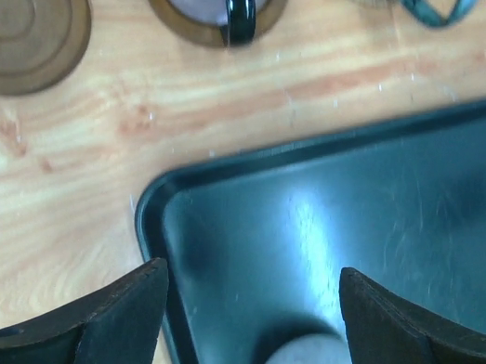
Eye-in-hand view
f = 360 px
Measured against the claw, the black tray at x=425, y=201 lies right.
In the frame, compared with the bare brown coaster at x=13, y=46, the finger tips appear lower.
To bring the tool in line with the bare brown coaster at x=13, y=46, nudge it left.
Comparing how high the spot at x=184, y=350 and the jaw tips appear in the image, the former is lower.
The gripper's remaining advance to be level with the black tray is 125 mm.
